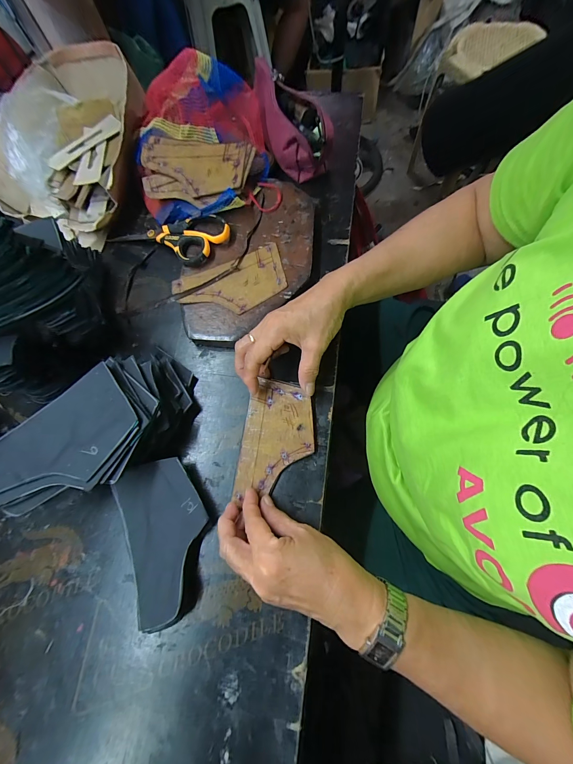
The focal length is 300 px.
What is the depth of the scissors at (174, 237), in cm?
43.7
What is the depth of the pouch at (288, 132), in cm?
46.9
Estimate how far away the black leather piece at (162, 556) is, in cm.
30.3
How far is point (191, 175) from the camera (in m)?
0.418
